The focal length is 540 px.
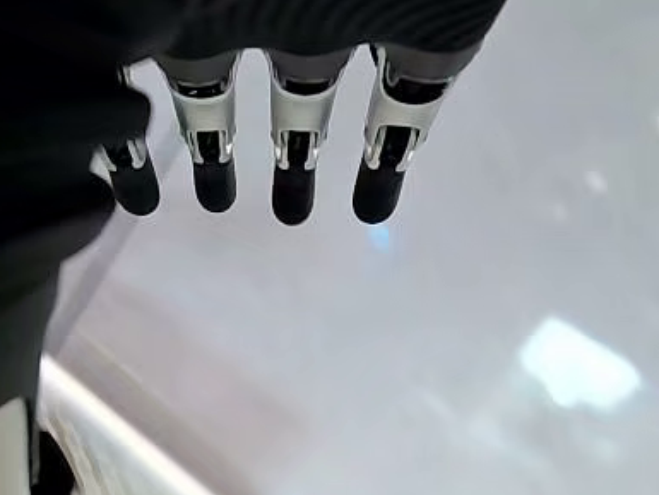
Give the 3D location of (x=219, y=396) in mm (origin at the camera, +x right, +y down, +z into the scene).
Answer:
(-117, 160, 559)

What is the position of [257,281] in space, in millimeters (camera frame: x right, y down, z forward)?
(-76, 36, 573)

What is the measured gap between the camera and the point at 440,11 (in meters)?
0.083

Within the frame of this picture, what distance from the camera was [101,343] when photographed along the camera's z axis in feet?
1.896

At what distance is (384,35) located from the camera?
0.278ft

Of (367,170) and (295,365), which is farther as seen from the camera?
(295,365)

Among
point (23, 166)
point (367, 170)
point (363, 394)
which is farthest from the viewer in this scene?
point (363, 394)

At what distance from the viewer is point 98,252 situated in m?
0.589

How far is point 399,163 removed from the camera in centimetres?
16.3

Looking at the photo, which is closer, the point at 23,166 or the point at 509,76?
the point at 23,166

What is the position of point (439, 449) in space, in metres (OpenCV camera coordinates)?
(0.108, 0.199, 0.529)

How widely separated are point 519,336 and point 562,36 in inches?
10.92

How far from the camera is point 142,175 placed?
0.174 metres

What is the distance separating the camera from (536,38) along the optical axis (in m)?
0.572

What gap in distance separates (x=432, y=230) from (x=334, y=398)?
0.634 feet

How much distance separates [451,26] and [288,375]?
0.500 metres

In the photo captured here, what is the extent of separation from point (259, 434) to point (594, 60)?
47.6 centimetres

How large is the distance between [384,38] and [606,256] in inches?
20.38

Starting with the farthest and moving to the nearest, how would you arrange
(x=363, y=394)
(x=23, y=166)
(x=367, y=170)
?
(x=363, y=394)
(x=367, y=170)
(x=23, y=166)

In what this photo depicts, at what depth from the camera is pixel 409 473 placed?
1.734ft

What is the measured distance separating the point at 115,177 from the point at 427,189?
425 mm

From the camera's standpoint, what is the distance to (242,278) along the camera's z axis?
575 millimetres

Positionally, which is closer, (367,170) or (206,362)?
(367,170)
